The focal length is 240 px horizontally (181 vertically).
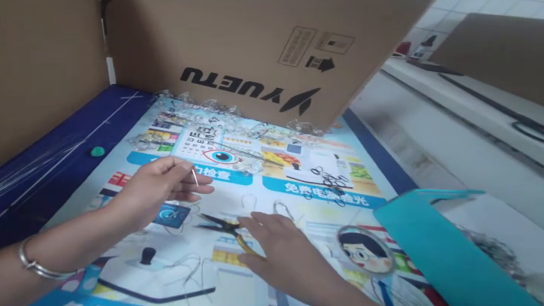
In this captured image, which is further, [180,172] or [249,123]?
[249,123]

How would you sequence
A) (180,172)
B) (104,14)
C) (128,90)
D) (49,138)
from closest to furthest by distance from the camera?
(180,172) → (49,138) → (104,14) → (128,90)

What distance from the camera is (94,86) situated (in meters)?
0.518

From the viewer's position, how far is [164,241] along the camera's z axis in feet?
1.128

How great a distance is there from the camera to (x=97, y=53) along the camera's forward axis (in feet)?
1.604

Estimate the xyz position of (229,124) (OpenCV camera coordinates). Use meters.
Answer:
(-0.103, -0.094, 0.588)

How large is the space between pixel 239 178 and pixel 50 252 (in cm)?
31.9

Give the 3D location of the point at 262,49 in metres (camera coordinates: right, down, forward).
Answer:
(-0.016, -0.312, 0.508)

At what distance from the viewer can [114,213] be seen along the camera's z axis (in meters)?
0.226

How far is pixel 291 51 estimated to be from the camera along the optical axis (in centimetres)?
51.1

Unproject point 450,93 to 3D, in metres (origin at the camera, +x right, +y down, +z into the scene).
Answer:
(0.452, -0.216, 0.731)

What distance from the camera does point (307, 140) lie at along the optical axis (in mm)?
662

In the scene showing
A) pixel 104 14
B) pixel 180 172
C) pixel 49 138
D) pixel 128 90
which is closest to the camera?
pixel 180 172

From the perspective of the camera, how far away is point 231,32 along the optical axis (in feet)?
1.555

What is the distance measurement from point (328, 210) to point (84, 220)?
397 millimetres

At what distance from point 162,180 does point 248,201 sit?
0.214m

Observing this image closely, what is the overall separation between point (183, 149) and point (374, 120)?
29.84 inches

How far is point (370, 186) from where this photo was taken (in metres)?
0.608

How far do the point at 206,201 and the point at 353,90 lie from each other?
1.489 ft

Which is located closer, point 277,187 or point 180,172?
point 180,172

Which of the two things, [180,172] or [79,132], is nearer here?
[180,172]

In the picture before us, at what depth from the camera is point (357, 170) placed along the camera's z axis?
0.641 metres

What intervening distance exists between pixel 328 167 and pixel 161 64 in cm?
54.1
